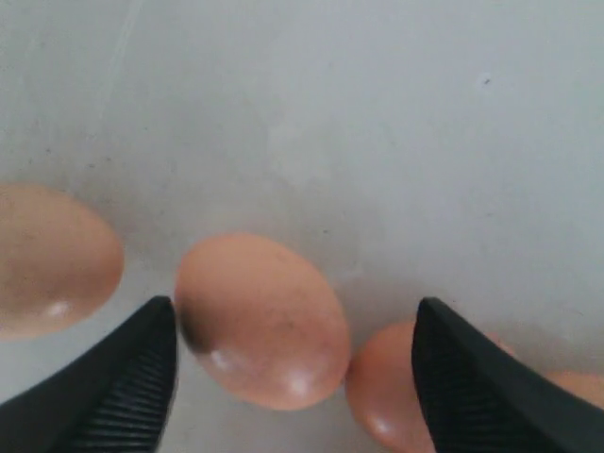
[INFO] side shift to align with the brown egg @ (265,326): left 0.8 cm
